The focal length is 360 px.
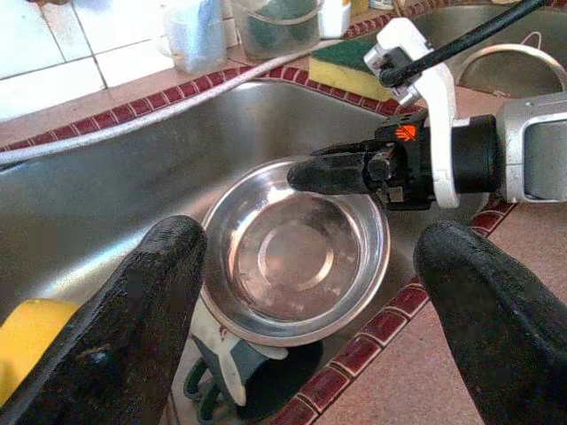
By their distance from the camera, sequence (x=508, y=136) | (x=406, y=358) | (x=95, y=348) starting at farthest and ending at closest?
1. (x=508, y=136)
2. (x=406, y=358)
3. (x=95, y=348)

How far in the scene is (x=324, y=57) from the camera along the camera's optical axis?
1.178 ft

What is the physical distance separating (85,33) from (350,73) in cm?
27.6

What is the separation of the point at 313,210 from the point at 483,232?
0.121 m

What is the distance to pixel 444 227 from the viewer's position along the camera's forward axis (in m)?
0.096

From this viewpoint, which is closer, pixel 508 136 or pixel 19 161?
pixel 508 136

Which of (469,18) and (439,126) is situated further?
(469,18)

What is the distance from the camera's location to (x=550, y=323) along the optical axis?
2.39 inches

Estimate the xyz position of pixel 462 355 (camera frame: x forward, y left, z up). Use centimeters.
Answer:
(7.9, -3.9, -3.2)

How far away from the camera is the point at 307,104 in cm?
39.7

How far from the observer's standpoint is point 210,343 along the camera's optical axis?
0.869ft

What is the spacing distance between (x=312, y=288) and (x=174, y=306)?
19.1 centimetres

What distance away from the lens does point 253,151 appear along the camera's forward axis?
46.3 cm

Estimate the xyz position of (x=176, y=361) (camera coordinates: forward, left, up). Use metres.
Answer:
(0.082, 0.025, -0.035)

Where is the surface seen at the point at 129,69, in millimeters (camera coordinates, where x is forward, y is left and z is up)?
(413, 181, 162)

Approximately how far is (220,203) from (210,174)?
0.181 metres

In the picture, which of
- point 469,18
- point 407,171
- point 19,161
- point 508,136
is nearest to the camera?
point 508,136

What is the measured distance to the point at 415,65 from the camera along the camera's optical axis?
17.5 cm

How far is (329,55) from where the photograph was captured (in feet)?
1.184

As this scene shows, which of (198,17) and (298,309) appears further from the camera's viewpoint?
(198,17)

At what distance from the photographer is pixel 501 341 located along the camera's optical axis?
0.067 metres

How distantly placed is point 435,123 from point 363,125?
0.160 metres

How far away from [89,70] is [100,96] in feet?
0.096
